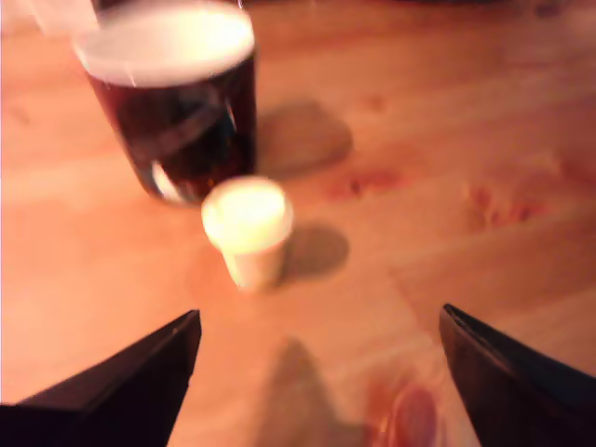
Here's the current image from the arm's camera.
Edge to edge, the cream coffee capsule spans 34 mm.
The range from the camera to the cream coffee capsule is 160 mm.
